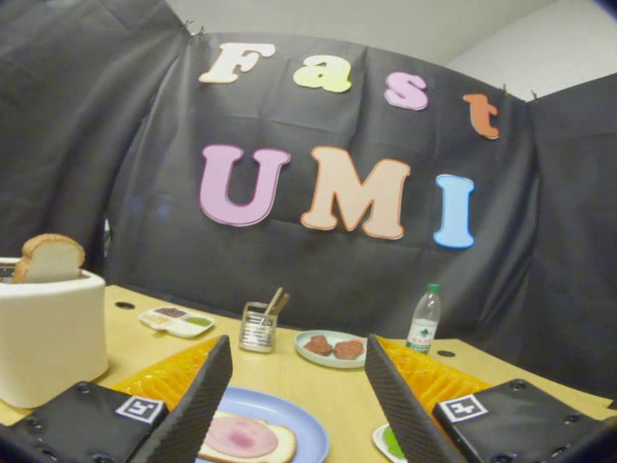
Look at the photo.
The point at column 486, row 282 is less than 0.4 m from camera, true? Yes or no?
no
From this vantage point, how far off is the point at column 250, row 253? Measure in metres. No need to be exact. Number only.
0.91
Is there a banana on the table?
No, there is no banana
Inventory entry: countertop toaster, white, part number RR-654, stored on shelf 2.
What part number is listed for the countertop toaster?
RR-654
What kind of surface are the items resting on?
A light wooden tabletop
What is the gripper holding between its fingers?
Nothing, the fingers are open
